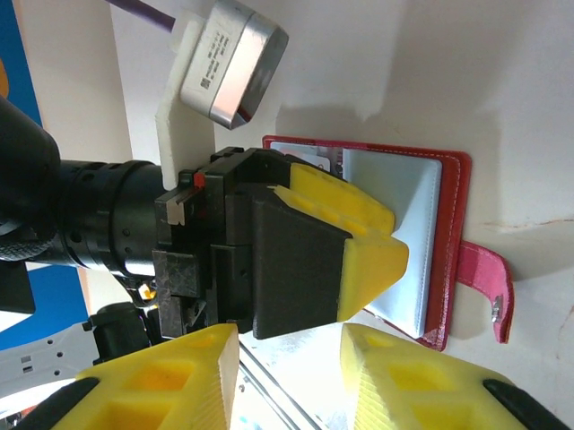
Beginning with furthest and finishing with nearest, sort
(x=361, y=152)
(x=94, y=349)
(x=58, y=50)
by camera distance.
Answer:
(x=58, y=50) → (x=94, y=349) → (x=361, y=152)

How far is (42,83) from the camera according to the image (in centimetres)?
57.6

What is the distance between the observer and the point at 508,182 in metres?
0.142

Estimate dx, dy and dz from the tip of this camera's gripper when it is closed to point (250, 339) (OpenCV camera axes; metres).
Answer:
(-0.040, 0.105, 0.296)

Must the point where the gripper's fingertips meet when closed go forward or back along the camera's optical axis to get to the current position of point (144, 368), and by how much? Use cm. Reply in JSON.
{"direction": "back", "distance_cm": 2.4}

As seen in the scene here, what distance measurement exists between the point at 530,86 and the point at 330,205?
0.099 meters

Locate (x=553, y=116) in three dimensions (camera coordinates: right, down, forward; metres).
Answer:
(0.096, -0.036, 0.125)

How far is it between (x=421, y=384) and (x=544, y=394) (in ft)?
0.387

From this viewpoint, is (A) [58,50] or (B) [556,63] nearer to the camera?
(B) [556,63]

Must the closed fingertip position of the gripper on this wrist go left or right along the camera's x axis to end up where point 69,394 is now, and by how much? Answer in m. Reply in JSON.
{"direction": "left", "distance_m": 0.038}

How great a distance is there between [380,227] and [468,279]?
0.048 meters

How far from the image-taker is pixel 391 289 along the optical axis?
196mm

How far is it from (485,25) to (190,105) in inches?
4.71

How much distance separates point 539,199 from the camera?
0.134m

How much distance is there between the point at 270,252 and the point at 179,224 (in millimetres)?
37

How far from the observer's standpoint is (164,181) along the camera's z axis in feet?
0.498

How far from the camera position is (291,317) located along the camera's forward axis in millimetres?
140

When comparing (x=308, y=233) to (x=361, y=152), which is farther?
(x=361, y=152)

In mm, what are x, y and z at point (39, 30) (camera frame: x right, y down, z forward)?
(-390, -295, 555)

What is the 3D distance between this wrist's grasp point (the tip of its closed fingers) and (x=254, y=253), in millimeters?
49

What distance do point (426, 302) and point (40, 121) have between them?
2.182 feet

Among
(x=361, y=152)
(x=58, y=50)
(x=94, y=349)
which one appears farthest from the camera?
(x=58, y=50)

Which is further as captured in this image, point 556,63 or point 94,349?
point 94,349

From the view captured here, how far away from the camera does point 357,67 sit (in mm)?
192

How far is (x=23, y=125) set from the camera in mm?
134

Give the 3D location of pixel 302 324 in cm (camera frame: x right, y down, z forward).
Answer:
(0.7, 4.4, 14.0)

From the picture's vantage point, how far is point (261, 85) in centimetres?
14.3
